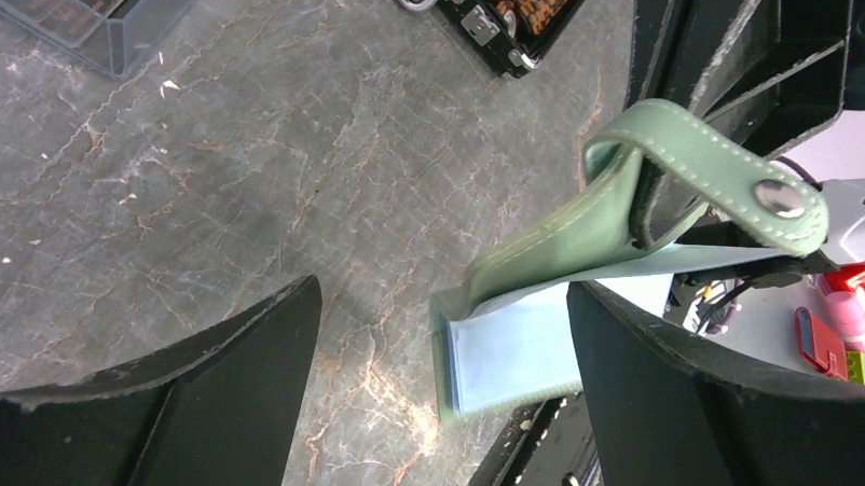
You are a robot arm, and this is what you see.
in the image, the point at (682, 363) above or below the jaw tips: Below.
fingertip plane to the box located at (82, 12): 6.4 inches.
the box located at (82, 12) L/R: Left.
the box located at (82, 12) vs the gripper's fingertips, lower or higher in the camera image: Higher.
